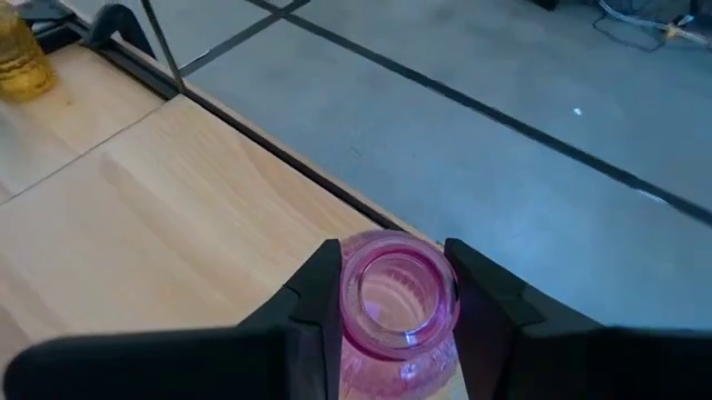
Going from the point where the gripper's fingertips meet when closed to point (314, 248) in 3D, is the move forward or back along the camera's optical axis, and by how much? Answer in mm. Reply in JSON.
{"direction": "forward", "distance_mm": 149}

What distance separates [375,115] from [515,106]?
0.662 m

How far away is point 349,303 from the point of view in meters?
0.091

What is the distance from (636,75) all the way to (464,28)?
0.916m

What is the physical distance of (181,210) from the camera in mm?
269

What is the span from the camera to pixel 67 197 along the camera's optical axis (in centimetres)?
26.8

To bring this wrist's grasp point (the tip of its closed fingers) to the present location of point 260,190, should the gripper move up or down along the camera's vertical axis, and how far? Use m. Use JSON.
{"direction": "up", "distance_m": 0.025}

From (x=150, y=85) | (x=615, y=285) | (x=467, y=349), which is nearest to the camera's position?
(x=467, y=349)

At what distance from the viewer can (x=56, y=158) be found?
1.126ft

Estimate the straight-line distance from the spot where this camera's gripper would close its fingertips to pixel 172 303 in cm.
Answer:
18.3

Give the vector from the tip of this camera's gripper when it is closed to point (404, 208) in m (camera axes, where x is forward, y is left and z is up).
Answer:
(1.223, -0.170, -0.015)

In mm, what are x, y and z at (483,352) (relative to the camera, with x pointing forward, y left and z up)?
(77, -28, -33)

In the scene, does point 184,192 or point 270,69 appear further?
point 270,69

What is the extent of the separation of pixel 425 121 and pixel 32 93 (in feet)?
4.530

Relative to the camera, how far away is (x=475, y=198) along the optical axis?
4.506ft

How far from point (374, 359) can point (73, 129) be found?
1.356 feet

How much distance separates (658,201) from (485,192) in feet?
2.271

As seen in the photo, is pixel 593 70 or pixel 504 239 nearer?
pixel 504 239

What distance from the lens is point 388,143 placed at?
1501 mm

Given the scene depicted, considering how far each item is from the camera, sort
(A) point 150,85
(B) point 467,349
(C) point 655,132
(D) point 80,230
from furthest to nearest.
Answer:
(C) point 655,132, (A) point 150,85, (D) point 80,230, (B) point 467,349

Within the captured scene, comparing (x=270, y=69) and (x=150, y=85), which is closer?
(x=150, y=85)

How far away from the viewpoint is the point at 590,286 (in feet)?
3.955

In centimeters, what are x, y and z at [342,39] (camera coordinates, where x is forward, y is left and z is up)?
(189.9, 6.8, 83.8)

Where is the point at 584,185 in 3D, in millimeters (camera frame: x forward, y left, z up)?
(1438, -916, 56)

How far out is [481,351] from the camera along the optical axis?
7.8 centimetres

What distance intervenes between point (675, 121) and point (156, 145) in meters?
2.178

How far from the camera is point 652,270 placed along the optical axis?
1.248 metres
